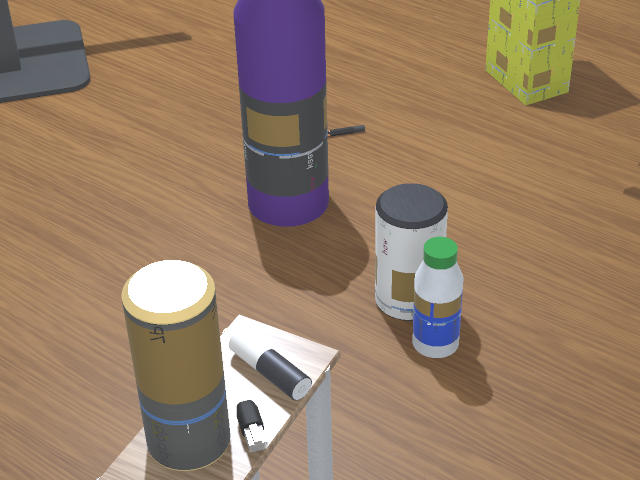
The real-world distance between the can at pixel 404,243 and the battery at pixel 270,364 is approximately 329 mm.
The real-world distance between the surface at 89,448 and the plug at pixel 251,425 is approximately 332 mm.
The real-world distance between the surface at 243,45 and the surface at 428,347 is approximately 337 mm.
